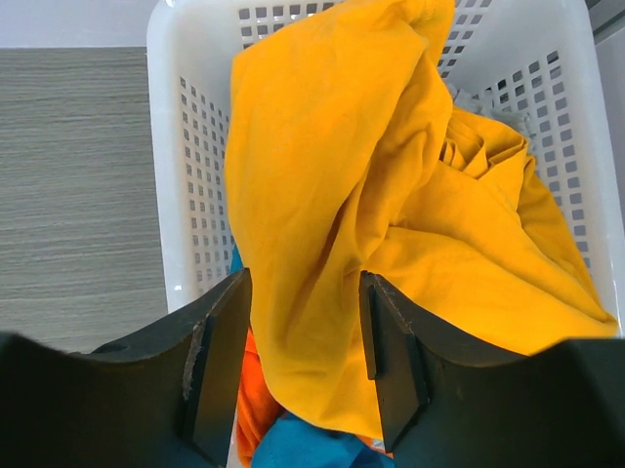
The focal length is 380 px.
(1) in the picture how much farther away the spot at pixel (20, 312) is than the spot at pixel (232, 119)
Report lengths in cm.
Solution: 7.3 cm
(2) in the picture how much farther away the spot at pixel (111, 350) is than the spot at pixel (85, 402)
Report lengths in cm.
Solution: 2.3 cm
(3) in the picture how much farther away the spot at pixel (256, 409) is than the spot at pixel (456, 302)
Report lengths in cm.
Solution: 5.4 cm
(4) Tell me how far into the scene the spot at pixel (437, 145) sits, measured from the camera. Report lengths in cm.
Solution: 18.4 cm
(5) Based on this photo, what's the distance between the spot at pixel (85, 402) and the spot at pixel (20, 312) in cm?
Solution: 32.3 cm
(6) Measure the spot at pixel (456, 302) to the spot at pixel (111, 350), straight line. Report lengths in cm.
Solution: 15.2 cm
(7) Between the spot at pixel (256, 409) and the spot at pixel (437, 145), how far is it in cm?
Solution: 18.5 cm
